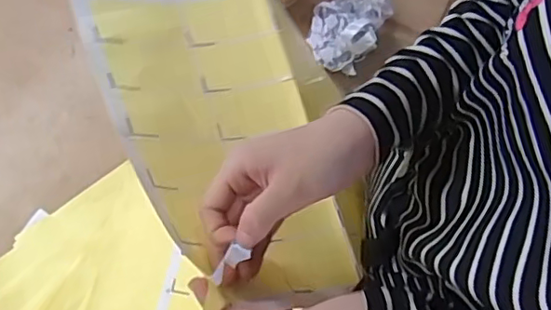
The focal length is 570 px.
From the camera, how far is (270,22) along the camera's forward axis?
0.532 m

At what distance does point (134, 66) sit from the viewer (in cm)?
46.8

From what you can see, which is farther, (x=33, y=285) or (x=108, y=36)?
(x=33, y=285)

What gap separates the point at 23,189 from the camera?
77.6 centimetres

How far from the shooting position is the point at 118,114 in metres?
0.431

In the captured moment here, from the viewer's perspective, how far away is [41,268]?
2.386ft

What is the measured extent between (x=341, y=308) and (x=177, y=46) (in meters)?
0.276

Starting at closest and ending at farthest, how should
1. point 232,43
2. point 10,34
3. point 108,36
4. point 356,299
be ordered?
point 356,299 → point 108,36 → point 232,43 → point 10,34

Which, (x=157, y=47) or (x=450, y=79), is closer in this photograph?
(x=450, y=79)

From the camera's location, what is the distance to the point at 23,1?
84.6cm

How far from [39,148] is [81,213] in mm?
121

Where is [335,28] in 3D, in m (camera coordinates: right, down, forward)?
(0.078, -0.164, 0.745)

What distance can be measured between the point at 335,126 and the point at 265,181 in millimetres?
58

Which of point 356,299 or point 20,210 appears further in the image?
point 20,210

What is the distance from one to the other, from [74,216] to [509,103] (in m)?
0.592

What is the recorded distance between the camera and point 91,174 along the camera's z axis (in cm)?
76.8

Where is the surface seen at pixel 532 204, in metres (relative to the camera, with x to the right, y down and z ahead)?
(0.139, 0.027, 0.306)

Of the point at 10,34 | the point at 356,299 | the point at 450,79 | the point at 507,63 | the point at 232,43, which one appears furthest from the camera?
the point at 10,34

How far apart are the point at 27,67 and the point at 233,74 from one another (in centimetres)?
44.8

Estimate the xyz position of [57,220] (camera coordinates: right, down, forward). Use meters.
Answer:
(-0.286, 0.086, 0.750)

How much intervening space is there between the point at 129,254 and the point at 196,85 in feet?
1.035

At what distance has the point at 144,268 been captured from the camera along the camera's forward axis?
2.341 feet

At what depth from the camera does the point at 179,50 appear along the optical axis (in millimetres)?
504
